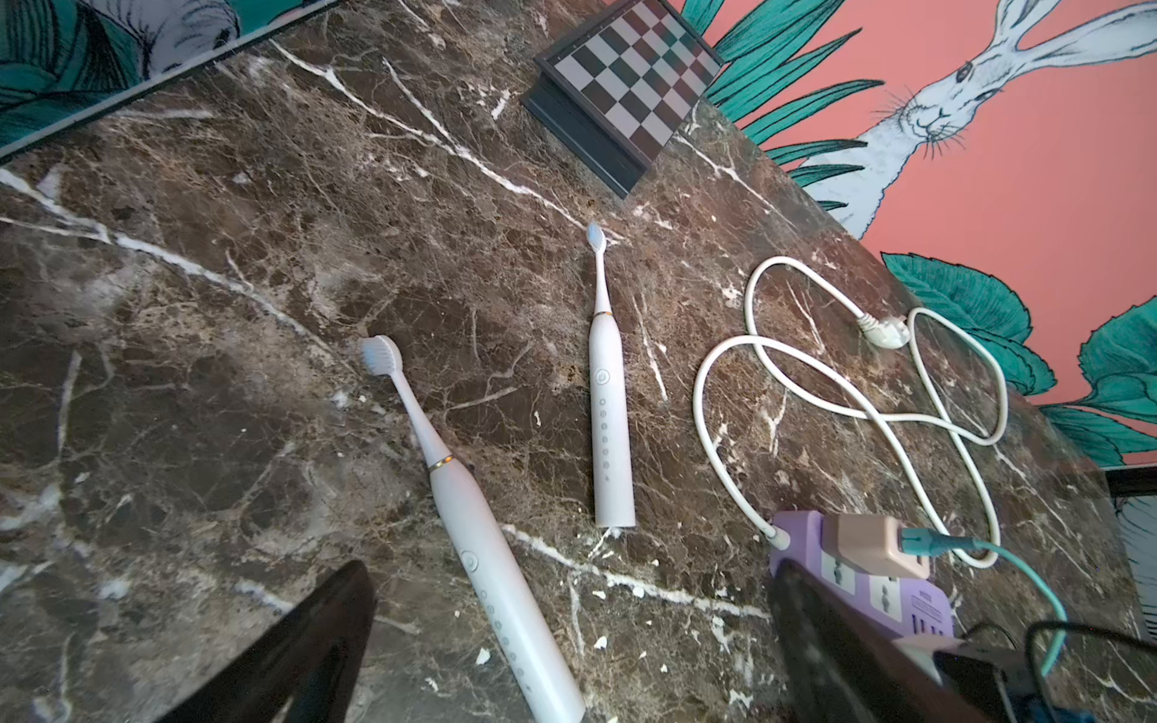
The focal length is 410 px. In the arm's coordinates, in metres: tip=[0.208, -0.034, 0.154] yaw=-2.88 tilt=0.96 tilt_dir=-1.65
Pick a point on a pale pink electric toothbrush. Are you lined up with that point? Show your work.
Pale pink electric toothbrush: pixel (524, 636)
Going straight down, the gripper lands at: (449, 559)
Gap right in the picture ≈ 0.036 m
Gap up in the picture ≈ -0.031 m
Picture right, in the arm's axes = (cos(yaw), sin(yaw)) = (cos(-2.88), sin(-2.88)) = (-0.966, -0.259)
Picture up, in the arm's axes = (-sin(yaw), cos(yaw)) = (0.259, -0.966)
Move = gap right * picture right + gap up * picture up = 0.036 * (-0.966, -0.259) + (-0.031) * (0.259, -0.966) = (-0.043, 0.021) m
Target = tip + move = (0.208, -0.034) + (-0.043, 0.021) = (0.165, -0.013) m
Distance to move = sqrt((-0.043)^2 + 0.021^2) = 0.048 m
Lined up (within 0.02 m)? 0.048 >= 0.02, so no
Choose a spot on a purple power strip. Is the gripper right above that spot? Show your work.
Purple power strip: pixel (906, 606)
Going straight down, the gripper lands at: (449, 559)
Gap right in the picture ≈ 0.335 m
Gap up in the picture ≈ -0.034 m
Picture right, in the arm's axes = (cos(yaw), sin(yaw)) = (cos(-2.88), sin(-2.88)) = (-0.966, -0.259)
Picture up, in the arm's axes = (-sin(yaw), cos(yaw)) = (0.259, -0.966)
Move = gap right * picture right + gap up * picture up = 0.335 * (-0.966, -0.259) + (-0.034) * (0.259, -0.966) = (-0.332, -0.054) m
Target = tip + move = (0.208, -0.034) + (-0.332, -0.054) = (-0.124, -0.088) m
Distance to move = sqrt((-0.332)^2 + (-0.054)^2) = 0.336 m
Lined up (within 0.02 m)? 0.336 >= 0.02, so no
